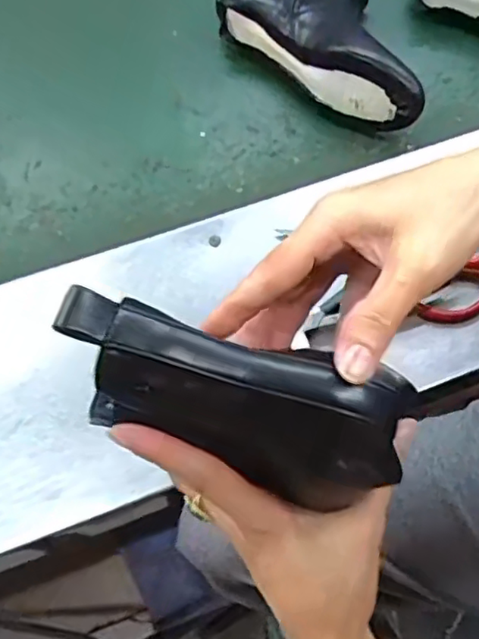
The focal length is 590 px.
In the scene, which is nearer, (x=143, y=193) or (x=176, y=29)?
(x=143, y=193)

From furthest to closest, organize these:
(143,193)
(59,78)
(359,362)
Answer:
(59,78) > (143,193) > (359,362)

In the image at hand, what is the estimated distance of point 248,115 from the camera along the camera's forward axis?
66.0 centimetres

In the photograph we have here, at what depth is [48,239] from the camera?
634 mm

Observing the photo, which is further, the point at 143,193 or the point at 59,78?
the point at 59,78

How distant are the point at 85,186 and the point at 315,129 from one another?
250mm

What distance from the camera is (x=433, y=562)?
0.47m

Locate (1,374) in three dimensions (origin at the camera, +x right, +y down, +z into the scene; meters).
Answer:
(-0.200, 0.049, 0.560)

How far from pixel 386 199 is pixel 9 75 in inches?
23.22

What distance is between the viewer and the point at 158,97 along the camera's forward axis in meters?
0.67

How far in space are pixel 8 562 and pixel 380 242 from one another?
444 mm

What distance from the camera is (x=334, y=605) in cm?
27.1

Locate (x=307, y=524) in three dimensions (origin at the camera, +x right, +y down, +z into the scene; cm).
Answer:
(3.5, 9.9, 27.9)

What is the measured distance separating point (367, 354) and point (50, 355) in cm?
38.5

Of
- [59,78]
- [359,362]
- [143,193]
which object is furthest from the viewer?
[59,78]

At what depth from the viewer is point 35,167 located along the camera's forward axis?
67.4 cm

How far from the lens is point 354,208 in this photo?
0.25 meters

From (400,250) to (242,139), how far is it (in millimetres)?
444

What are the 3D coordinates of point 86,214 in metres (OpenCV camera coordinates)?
(-0.146, -0.105, 0.639)

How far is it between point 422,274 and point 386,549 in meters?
0.31

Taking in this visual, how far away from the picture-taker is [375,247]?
0.842 ft

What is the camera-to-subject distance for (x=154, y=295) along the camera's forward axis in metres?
0.56
